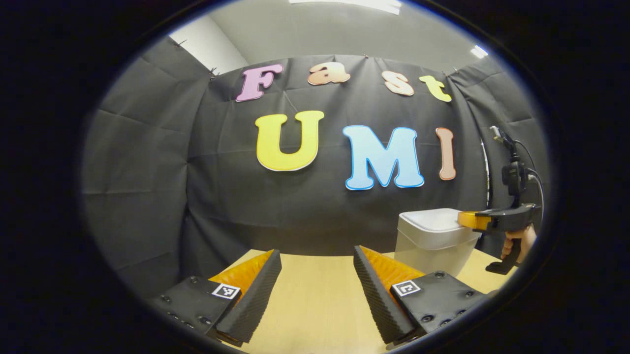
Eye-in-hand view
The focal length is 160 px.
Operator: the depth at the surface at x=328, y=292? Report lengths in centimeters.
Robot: 41.9 centimeters
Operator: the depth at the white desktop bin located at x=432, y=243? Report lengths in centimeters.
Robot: 26.3 centimeters
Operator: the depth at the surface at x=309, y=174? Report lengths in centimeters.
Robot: 73.7 centimeters
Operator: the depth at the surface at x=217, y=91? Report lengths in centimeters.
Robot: 84.0 centimeters
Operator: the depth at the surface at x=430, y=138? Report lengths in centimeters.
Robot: 71.3 centimeters
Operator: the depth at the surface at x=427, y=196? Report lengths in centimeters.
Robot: 68.3 centimeters
